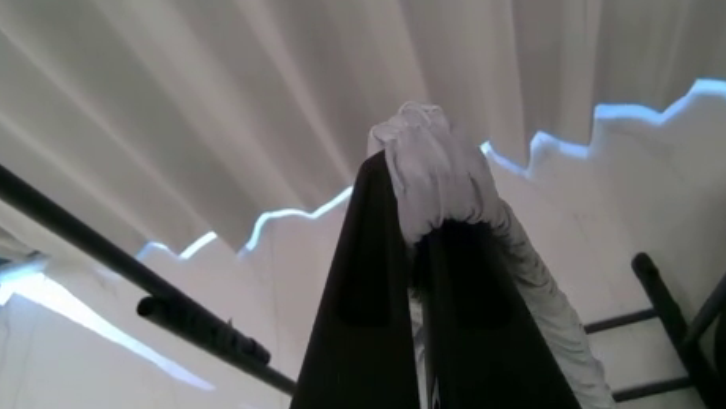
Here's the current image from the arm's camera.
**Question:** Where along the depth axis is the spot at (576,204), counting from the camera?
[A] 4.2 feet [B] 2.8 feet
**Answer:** [A] 4.2 feet

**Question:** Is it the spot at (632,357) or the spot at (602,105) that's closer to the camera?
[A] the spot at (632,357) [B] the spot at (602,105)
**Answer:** [A] the spot at (632,357)

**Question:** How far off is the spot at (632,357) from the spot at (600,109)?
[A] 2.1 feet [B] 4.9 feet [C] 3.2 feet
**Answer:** [A] 2.1 feet

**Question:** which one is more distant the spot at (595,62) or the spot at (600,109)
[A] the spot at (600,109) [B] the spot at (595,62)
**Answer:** [A] the spot at (600,109)

